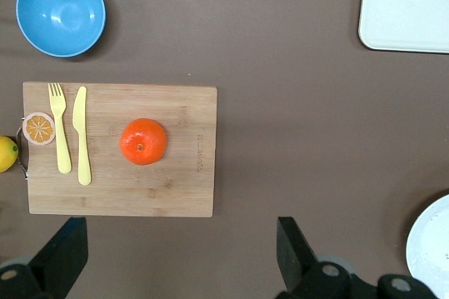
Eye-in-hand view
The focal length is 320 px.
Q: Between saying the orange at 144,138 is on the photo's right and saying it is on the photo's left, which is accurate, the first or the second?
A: the second
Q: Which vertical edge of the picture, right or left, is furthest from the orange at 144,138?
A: right
